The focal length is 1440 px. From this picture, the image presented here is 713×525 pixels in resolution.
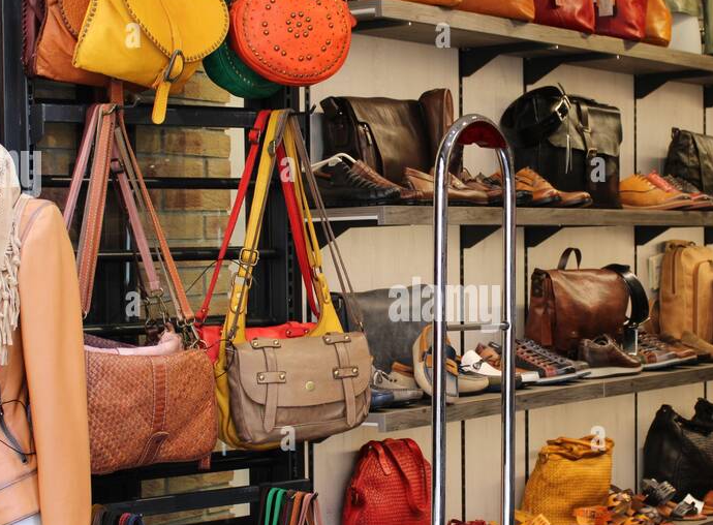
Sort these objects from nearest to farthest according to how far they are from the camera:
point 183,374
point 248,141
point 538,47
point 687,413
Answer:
point 183,374 → point 248,141 → point 538,47 → point 687,413

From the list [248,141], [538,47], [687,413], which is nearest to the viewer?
[248,141]

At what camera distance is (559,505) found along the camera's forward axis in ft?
14.3

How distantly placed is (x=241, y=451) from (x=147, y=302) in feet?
1.63

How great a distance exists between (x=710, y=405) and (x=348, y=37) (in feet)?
8.22

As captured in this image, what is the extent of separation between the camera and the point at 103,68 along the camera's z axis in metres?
2.79

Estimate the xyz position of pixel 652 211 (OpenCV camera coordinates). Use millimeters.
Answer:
(927, -161, 4491)

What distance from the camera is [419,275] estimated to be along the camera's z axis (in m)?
4.16

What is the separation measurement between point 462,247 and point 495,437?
62 centimetres

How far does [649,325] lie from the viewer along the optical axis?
5.00 m

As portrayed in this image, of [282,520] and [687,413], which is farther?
[687,413]

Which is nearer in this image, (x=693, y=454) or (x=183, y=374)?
(x=183, y=374)

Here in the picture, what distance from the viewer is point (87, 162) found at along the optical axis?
2.97 m

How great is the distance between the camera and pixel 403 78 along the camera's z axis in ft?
13.6

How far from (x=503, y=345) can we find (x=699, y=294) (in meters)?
1.99

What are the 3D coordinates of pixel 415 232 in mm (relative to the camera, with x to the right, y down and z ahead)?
(171, -87, 4159)

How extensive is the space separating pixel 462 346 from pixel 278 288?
66 centimetres

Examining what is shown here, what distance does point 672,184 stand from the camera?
15.6 feet

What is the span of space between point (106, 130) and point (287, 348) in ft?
1.87

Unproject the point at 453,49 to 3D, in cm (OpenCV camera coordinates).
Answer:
(29, -63, 434)

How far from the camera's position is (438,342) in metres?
2.90

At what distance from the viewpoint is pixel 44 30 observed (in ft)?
9.17

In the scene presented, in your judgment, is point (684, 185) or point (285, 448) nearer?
point (285, 448)
